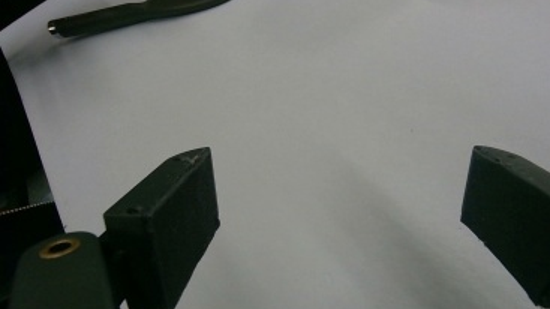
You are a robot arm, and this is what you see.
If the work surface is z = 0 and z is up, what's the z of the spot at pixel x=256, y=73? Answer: 0.000 m
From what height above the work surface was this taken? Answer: 0.143 m
